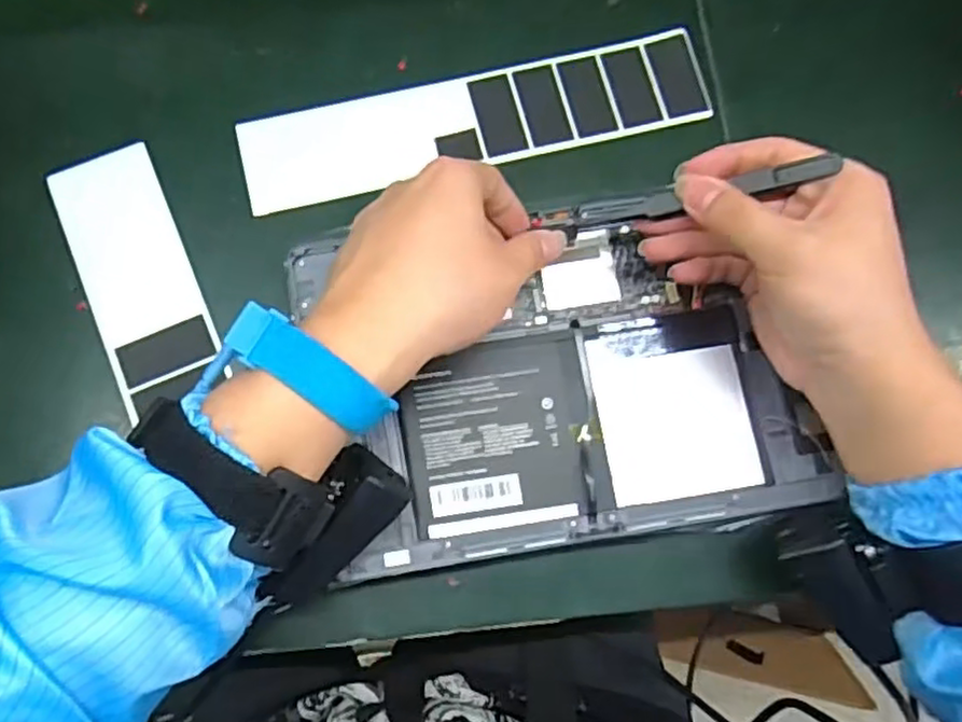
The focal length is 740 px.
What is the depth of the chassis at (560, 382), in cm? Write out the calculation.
Endpoints: (338, 574), (844, 486)
Real size ≈ 25.5 cm
Size in pixels = √((844 − 338)² + (574 − 486)²) = 514 px
Depth = focal length × real size ÷ size in pixels = 740 × 25.5 ÷ 514 = 36.7 cm
